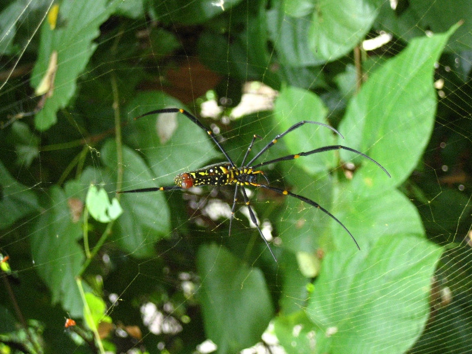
| the broad green leaf at pixel <393, 114> camera distance | 21.9 cm |
| the spider at pixel <245, 171> distance from lens | 23.6 cm |
| the spot at pixel <274, 269> depth value | 27.0 cm |
| the spot at pixel <265, 203> camera distance | 26.6 cm |
